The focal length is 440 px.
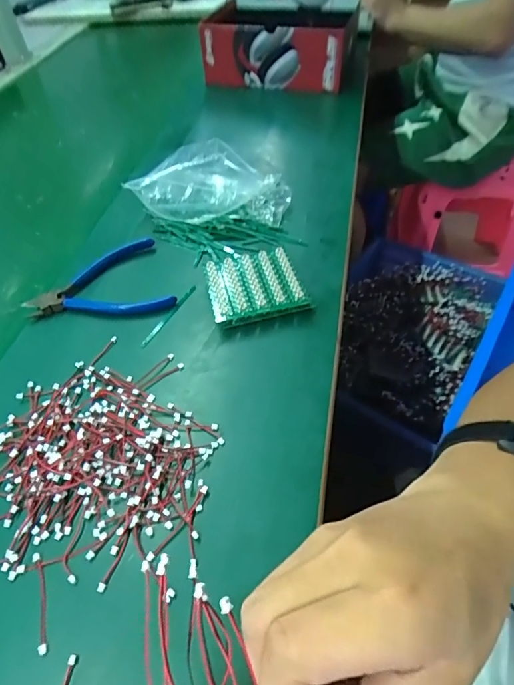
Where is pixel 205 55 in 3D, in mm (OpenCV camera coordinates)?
(-92, -511, 787)

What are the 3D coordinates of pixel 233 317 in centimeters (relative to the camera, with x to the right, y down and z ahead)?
(-2.1, -2.3, 40.2)

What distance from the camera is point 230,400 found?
361 mm

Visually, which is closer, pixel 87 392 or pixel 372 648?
pixel 372 648

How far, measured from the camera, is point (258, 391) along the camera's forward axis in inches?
14.55

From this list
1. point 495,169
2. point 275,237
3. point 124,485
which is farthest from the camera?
point 495,169

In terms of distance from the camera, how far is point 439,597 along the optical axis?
14.9cm

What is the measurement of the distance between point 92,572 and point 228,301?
0.780 ft

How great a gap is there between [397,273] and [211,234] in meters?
0.66

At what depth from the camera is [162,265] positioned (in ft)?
1.62

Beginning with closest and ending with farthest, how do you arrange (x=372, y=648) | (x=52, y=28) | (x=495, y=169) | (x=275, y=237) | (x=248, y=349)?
(x=372, y=648), (x=248, y=349), (x=275, y=237), (x=495, y=169), (x=52, y=28)

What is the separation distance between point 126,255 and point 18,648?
367mm

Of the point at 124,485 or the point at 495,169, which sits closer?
the point at 124,485

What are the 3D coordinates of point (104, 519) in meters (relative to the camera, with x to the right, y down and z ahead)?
(-0.104, 0.121, 0.302)

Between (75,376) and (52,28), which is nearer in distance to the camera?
(75,376)

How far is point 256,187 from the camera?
1.715 feet

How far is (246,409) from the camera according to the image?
0.36 metres

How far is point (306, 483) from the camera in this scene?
320 mm

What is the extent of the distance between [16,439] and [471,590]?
321 mm

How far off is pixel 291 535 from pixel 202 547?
6.0 cm

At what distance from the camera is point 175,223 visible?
20.06 inches

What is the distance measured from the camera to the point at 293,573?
6.49 inches

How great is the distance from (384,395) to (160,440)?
591mm
